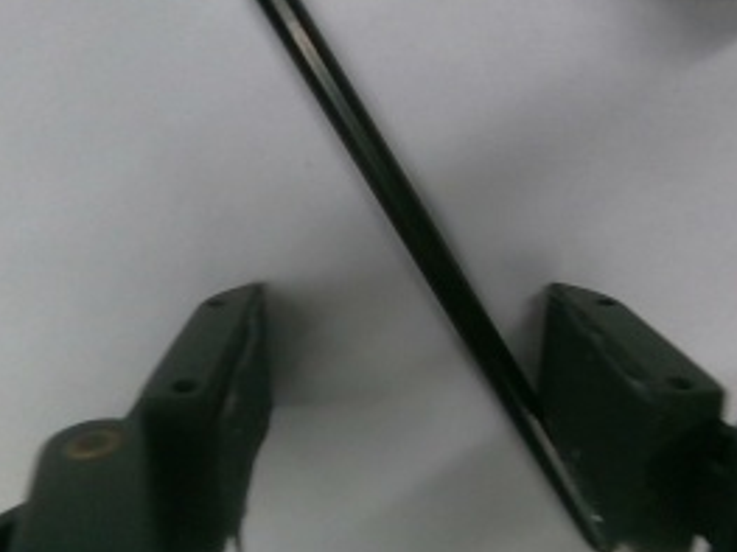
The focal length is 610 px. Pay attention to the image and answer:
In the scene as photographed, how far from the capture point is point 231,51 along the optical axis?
94 millimetres

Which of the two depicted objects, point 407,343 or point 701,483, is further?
point 407,343

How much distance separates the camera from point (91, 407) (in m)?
0.104

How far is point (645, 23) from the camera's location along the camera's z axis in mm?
96

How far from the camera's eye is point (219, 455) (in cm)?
6.4

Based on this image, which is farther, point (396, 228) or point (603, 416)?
point (396, 228)

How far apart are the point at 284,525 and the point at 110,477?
0.062m

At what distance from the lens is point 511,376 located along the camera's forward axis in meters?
0.106

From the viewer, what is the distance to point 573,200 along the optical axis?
0.332ft

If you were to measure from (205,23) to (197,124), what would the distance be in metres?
0.015

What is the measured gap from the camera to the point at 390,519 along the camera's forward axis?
0.111 m

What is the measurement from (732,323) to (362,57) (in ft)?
0.255

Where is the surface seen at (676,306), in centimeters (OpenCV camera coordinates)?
(5.3, 0.5, 10.6)

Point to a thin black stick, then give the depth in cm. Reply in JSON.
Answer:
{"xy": [413, 222], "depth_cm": 10.0}

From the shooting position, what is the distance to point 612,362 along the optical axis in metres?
0.074

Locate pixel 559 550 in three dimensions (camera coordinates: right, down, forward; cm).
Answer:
(3.6, 5.2, 11.4)

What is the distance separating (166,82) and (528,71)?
0.185 ft

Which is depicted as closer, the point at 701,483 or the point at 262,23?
the point at 701,483
